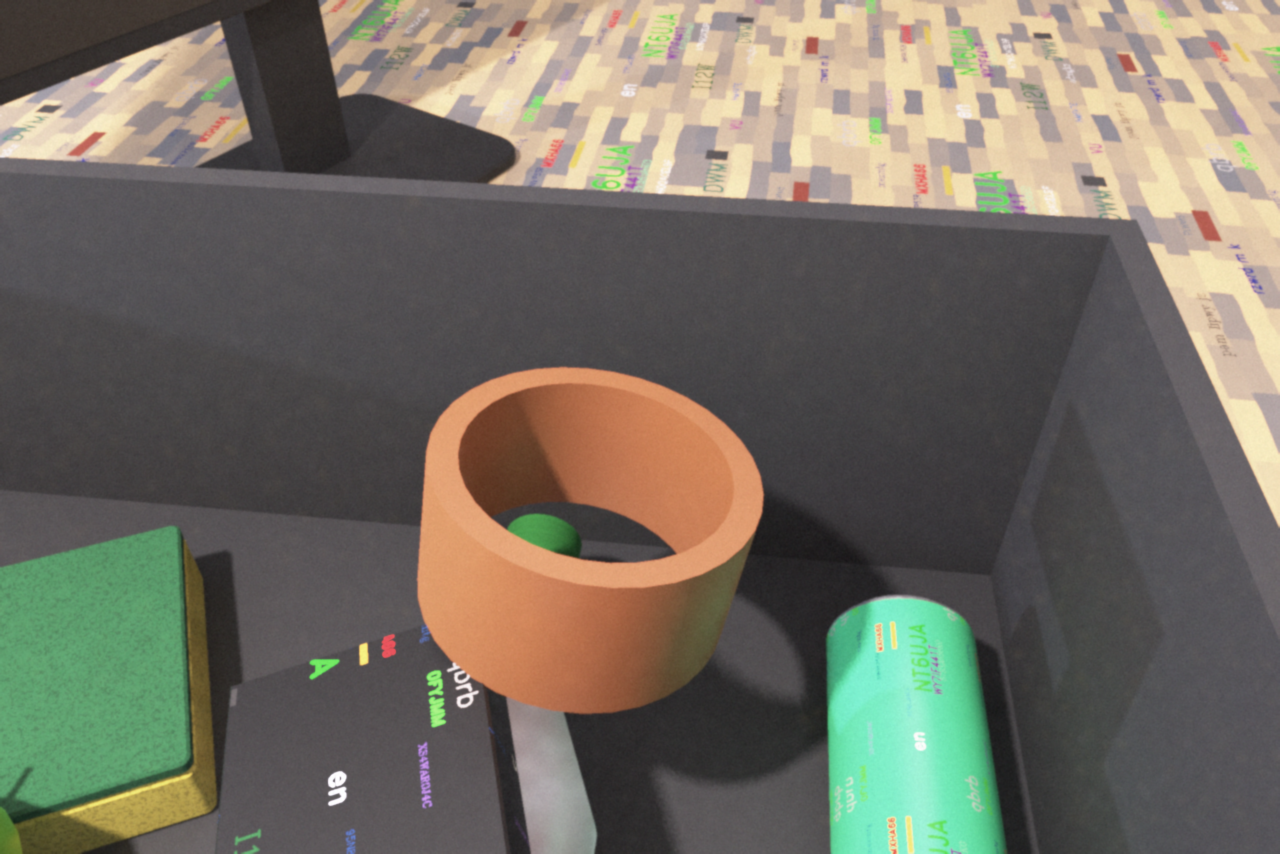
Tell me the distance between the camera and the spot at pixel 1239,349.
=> 0.555 meters
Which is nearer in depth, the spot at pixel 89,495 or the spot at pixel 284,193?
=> the spot at pixel 284,193
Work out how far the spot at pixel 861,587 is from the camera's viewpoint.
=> 0.431 meters
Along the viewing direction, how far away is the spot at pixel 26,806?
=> 0.324 meters
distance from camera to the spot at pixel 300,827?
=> 0.252 meters
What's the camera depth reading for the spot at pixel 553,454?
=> 0.324 meters
